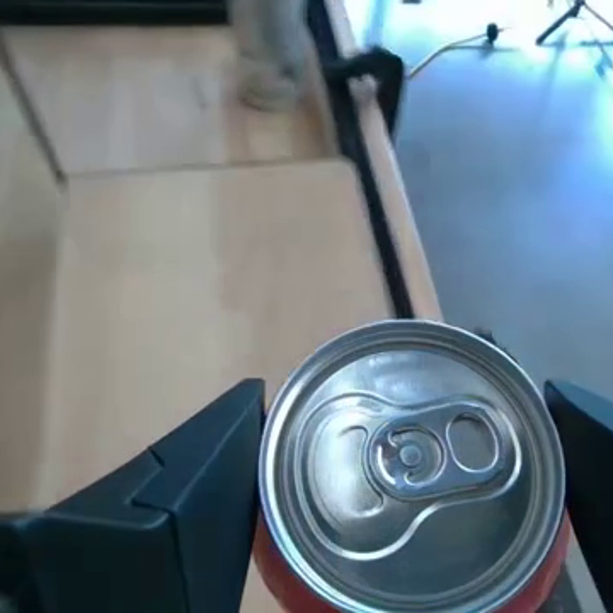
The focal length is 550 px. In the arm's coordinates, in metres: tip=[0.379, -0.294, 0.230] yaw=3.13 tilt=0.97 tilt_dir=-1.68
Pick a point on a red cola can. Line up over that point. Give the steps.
Red cola can: at (414, 521)
Going straight down, the gripper lands at: (420, 402)
Gap right in the picture ≈ -0.003 m
Gap up in the picture ≈ -0.024 m
Picture right, in the arm's axes = (cos(yaw), sin(yaw)) = (cos(3.13), sin(3.13)) = (-1.000, 0.012)
Picture up, in the arm's axes = (-sin(yaw), cos(yaw)) = (-0.012, -1.000)
Move = gap right × picture right + gap up × picture up = -0.003 × (-1.000, 0.012) + (-0.024) × (-0.012, -1.000) = (0.003, 0.024) m
New position = tip + move = (0.379, -0.294) + (0.003, 0.024) = (0.382, -0.270) m
Length of the move = √(0.003² + 0.024²) = 0.024 m
Lined up to begin with (within 0.02 m)? 0.024 ≥ 0.02, so no
